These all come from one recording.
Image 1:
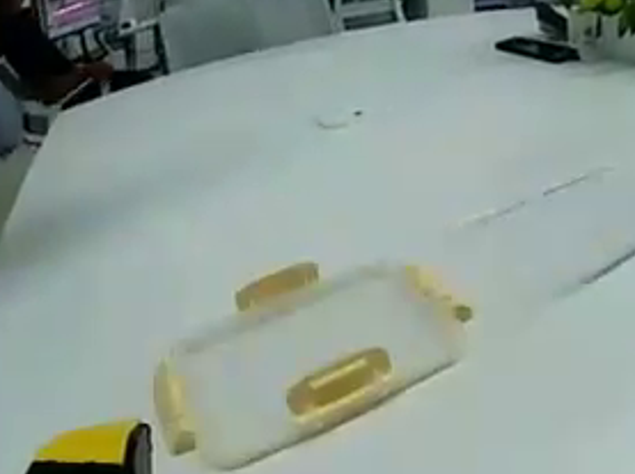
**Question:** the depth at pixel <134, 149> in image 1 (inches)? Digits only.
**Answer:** 26.4

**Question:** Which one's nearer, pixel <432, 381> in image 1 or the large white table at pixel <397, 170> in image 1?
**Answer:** pixel <432, 381> in image 1

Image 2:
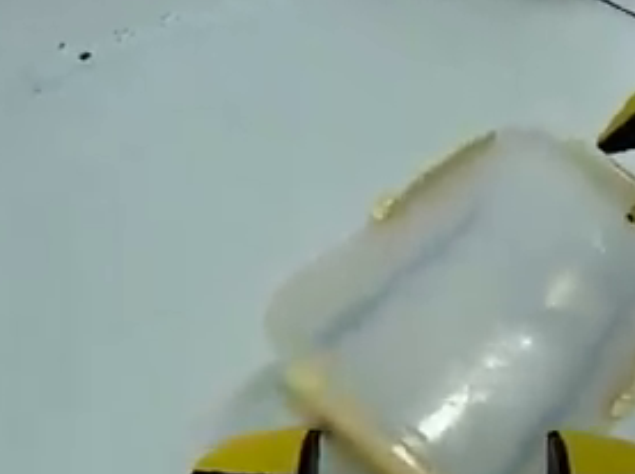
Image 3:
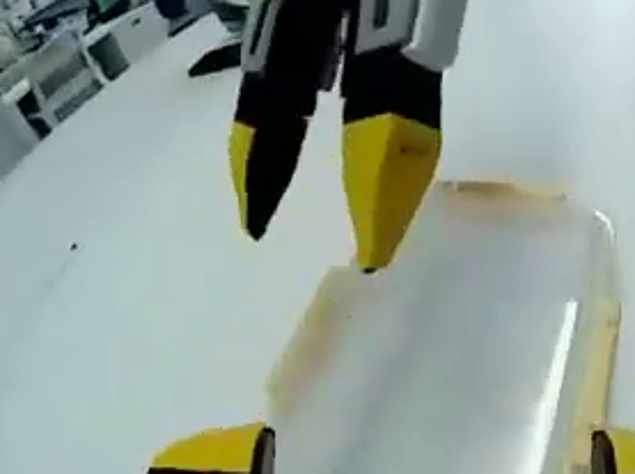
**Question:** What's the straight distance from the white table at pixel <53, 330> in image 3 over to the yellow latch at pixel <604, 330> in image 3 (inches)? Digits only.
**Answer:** 16.7

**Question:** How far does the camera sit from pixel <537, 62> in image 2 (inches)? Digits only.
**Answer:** 15.7

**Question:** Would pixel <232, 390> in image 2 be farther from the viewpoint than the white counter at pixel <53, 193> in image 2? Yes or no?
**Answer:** No.

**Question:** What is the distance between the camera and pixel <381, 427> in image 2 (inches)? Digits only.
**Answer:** 7.5

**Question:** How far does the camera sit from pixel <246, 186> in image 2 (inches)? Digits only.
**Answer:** 10.6

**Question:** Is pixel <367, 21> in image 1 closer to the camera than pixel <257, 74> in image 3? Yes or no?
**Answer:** No.

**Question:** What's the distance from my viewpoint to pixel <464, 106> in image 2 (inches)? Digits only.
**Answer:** 13.3

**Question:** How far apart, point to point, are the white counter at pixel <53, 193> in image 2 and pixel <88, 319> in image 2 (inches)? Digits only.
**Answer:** 3.5

